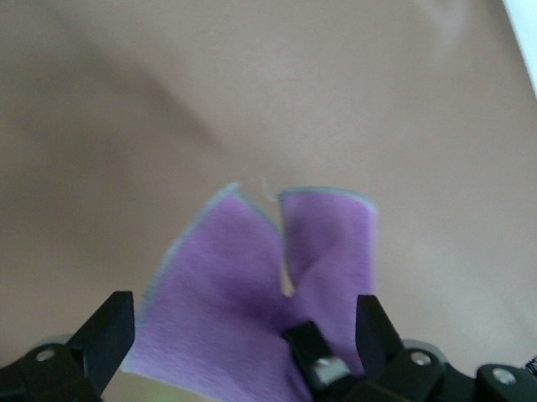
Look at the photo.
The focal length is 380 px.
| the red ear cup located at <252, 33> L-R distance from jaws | not in view |
